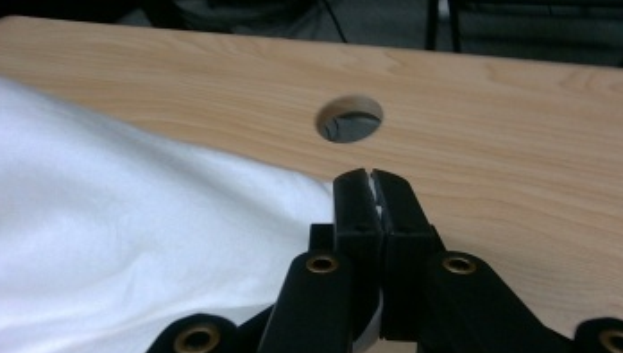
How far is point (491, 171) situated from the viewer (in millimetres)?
230

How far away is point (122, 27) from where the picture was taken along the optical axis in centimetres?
46.8

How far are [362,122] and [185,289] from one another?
174 millimetres

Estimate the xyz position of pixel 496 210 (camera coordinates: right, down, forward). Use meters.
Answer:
(0.104, 0.019, 0.214)

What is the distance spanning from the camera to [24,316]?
0.197 m

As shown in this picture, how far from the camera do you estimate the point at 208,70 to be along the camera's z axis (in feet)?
1.210

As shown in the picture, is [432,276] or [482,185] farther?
[482,185]

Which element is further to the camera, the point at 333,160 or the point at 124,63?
the point at 124,63

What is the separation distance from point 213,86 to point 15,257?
20.0 cm

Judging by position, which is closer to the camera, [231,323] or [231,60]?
[231,323]

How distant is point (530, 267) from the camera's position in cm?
19.0

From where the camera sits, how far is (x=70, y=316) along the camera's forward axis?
0.631 ft

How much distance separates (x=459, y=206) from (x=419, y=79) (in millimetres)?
119

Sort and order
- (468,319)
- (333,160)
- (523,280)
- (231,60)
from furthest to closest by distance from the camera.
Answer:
(231,60), (333,160), (523,280), (468,319)

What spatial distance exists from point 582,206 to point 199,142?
0.850 ft

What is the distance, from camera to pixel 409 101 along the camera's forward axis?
28.5cm

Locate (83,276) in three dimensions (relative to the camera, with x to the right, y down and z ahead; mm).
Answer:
(-114, 51, 198)

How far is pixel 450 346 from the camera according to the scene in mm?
65

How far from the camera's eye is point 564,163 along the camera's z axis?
0.222 meters

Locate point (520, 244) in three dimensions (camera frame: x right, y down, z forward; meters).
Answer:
(0.110, 0.036, 0.199)

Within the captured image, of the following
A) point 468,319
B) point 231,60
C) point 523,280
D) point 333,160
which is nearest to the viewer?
point 468,319

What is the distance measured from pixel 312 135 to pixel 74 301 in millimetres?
174

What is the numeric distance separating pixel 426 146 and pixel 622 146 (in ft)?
0.369
